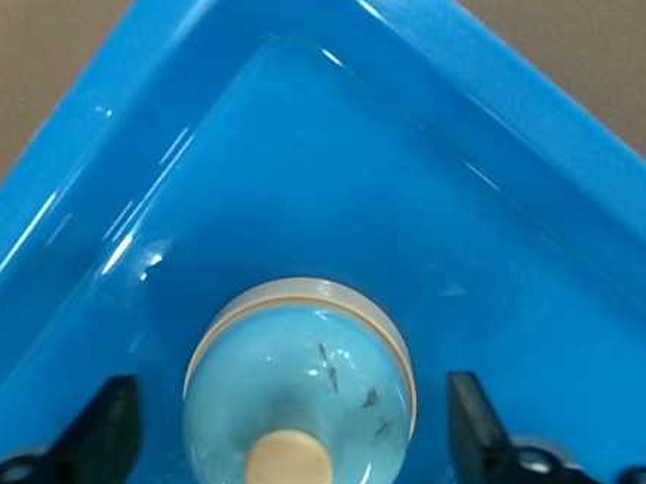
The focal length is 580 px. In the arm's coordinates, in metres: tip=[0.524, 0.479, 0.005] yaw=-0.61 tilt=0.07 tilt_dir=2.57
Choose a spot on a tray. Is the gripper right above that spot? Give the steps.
Tray: at (292, 111)
Going straight down, the gripper lands at: (292, 388)
Error right in the image ≈ 0.001 m
Error up in the image ≈ 0.079 m
Image right, in the arm's axes = (cos(yaw), sin(yaw)) = (cos(-0.61), sin(-0.61)) = (0.820, -0.573)
Image up, in the arm's axes = (-sin(yaw), cos(yaw)) = (0.573, 0.820)
Move = error right · image right + error up · image up = 0.001 · (0.820, -0.573) + 0.079 · (0.573, 0.820) = (0.046, 0.064) m
Target = tip + move = (0.524, 0.479) + (0.046, 0.064) = (0.570, 0.543) m
Length of the move = √(0.046² + 0.064²) = 0.079 m
Lined up (within 0.02 m)? 0.079 ≥ 0.02, so no
